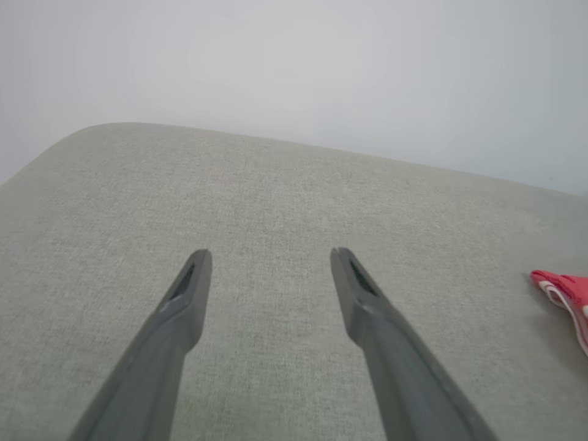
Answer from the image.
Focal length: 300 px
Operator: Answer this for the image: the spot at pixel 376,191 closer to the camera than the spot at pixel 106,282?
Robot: No
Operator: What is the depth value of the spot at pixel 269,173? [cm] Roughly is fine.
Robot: Maybe 35 cm.
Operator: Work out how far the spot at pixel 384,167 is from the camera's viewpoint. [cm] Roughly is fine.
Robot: Roughly 40 cm.
